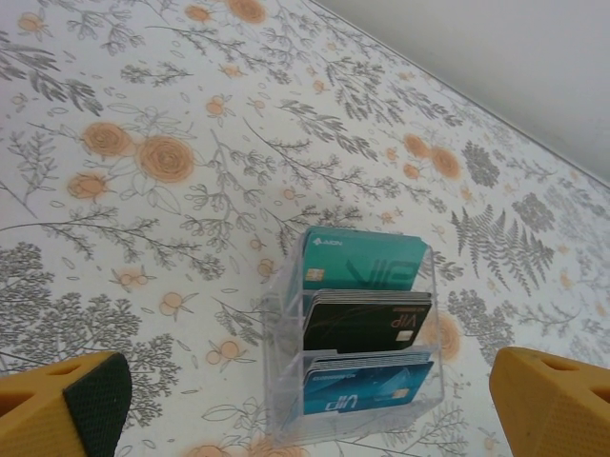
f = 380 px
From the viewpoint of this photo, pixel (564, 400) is 6.8 cm away.
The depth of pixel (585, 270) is 44.9 cm.
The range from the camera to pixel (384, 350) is 24.9 cm.
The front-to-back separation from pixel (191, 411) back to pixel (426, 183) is 16.8 cm.
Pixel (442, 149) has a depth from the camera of 42.1 cm.
